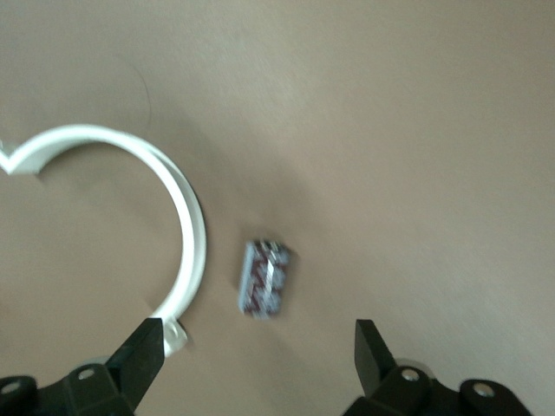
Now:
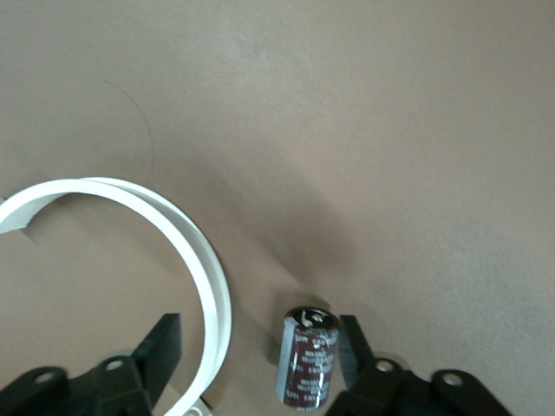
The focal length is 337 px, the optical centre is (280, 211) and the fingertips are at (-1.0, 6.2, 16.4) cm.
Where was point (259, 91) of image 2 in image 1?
[238, 68]
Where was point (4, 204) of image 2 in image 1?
[22, 147]
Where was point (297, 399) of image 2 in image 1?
[254, 308]
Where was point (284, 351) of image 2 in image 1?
[244, 269]
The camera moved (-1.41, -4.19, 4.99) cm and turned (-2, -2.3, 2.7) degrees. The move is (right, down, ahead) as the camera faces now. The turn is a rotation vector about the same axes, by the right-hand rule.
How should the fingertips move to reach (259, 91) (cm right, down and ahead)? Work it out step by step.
Same point in image 1: (238, 68)
Lens distortion: small
Corrected for the turn = (238, 68) rotated by (2, 2.3, -2.7) degrees = (244, 56)
Disparity in y = 56 - 91 = -35 px
Pixels from centre = 56 - 211 = -155 px
Depth = (focal length · move down - pixels from centre · move ahead) / disparity = (337 · (-4.19) - (-155) · 4.99) / (-35) = (-1412.03 - (-773.45)) / (-35) = -638.58 / (-35) = 18.2 cm
Right of the camera = (x - centre x) · depth / focal length = (259 - 280) · 18.2 / 337 = -1.1 cm
Down from the camera = (y - centre y) · depth / focal length = (91 - 211) · 18.2 / 337 = -6.5 cm
From the fingertips = (right, down, depth) - fingertips = (-1.1, -6.5, 18.2) - (-1.0, 6.2, 16.4) = (-0.1, -12.7, 1.8) cm
Would the fingertips close on that exact spot? no
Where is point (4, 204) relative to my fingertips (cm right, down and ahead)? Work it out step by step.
Same point in image 1: (22, 147)
Lens distortion: small
Corrected for the turn = (22, 147) rotated by (2, 2.3, -2.7) degrees = (38, 148)
Disparity in y = 148 - 204 = -56 px
Pixels from centre = 148 - 211 = -63 px
Depth = (focal length · move down - pixels from centre · move ahead) / disparity = (337 · (-4.19) - (-63) · 4.99) / (-56) = (-1412.03 - (-314.37)) / (-56) = -1097.66 / (-56) = 19.6 cm
Right of the camera = (x - centre x) · depth / focal length = (4 - 280) · 19.6 / 337 = -16.1 cm
Down from the camera = (y - centre y) · depth / focal length = (204 - 211) · 19.6 / 337 = -0.4 cm
From the fingertips = (right, down, depth) - fingertips = (-16.1, -0.4, 19.6) - (-1.0, 6.2, 16.4) = (-15.1, -6.6, 3.2) cm
Would the fingertips close on that exact spot? no
